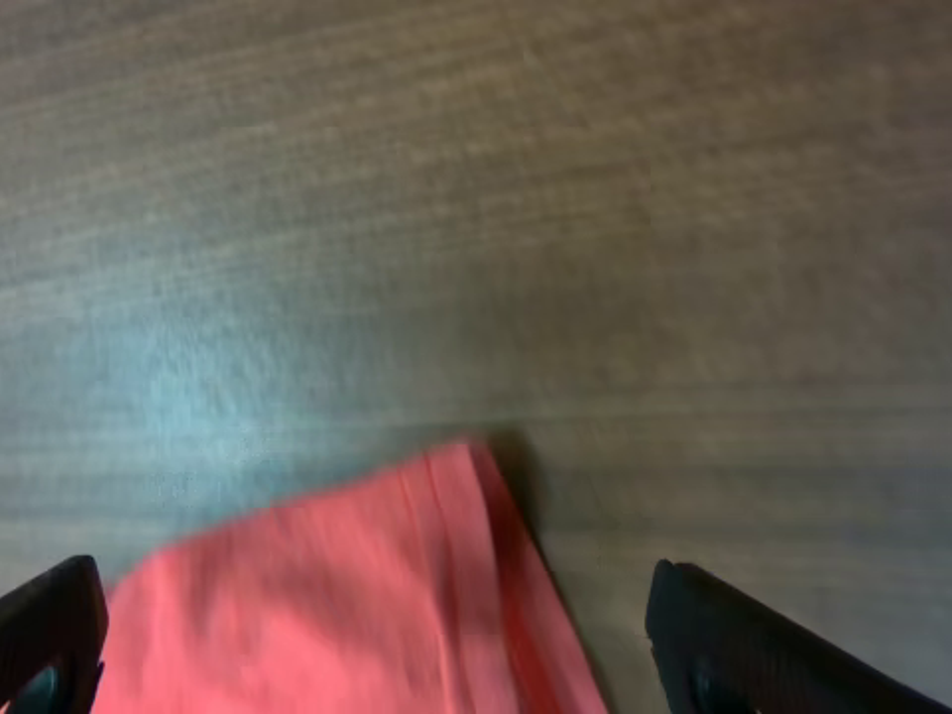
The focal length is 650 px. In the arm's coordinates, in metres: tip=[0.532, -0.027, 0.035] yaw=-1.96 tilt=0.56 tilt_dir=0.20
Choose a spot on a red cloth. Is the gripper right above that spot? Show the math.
Red cloth: pixel (363, 601)
Going straight down, the gripper lands at: (457, 527)
Error right in the picture: about -0.021 m
Error up in the picture: about -0.018 m
Picture right, in the arm's axes = (cos(yaw), sin(yaw)) = (cos(-1.96), sin(-1.96)) = (-0.379, -0.925)
Picture up, in the arm's axes = (-sin(yaw), cos(yaw)) = (0.925, -0.379)
Move = error right * picture right + error up * picture up = -0.021 * (-0.379, -0.925) + (-0.018) * (0.925, -0.379) = (-0.009, 0.026) m
Goal = tip + move = (0.532, -0.027) + (-0.009, 0.026) = (0.523, -0.001) m
Distance to move = sqrt((-0.009)^2 + 0.026^2) = 0.028 m
Lined up (within 0.02 m)? 0.028 >= 0.02, so no
